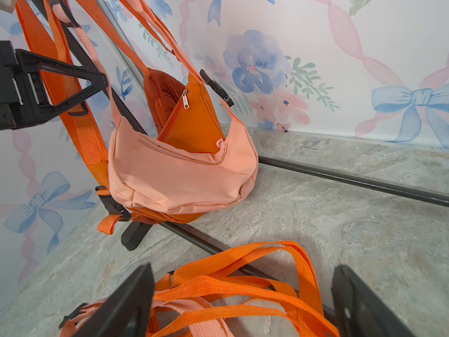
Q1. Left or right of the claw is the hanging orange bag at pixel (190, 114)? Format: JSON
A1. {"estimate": "left"}

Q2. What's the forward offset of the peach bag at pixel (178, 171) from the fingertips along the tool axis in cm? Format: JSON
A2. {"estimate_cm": 26.7}

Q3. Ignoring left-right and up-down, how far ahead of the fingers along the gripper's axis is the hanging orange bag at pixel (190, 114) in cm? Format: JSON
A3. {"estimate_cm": 36.3}

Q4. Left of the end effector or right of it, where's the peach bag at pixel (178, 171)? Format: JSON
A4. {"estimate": "left"}

